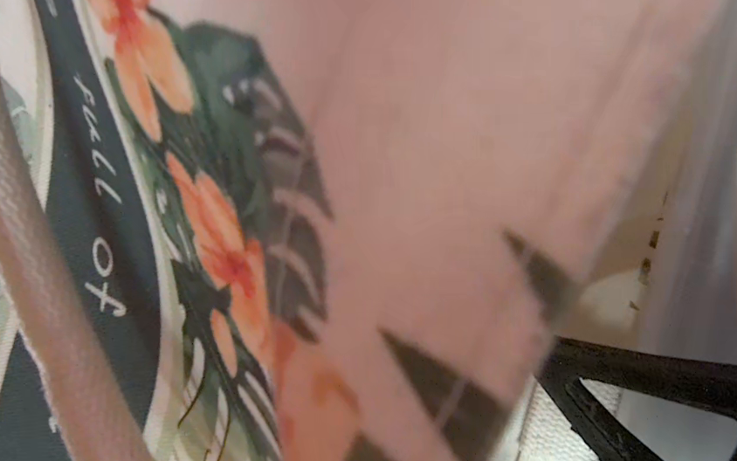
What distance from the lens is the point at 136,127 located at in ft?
0.401

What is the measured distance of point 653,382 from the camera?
180 millimetres

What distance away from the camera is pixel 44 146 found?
15.3 cm

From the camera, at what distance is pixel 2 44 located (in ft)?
0.516

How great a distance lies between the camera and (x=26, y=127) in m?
0.154

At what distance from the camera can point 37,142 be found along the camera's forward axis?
0.154 meters

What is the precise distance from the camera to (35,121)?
153 millimetres
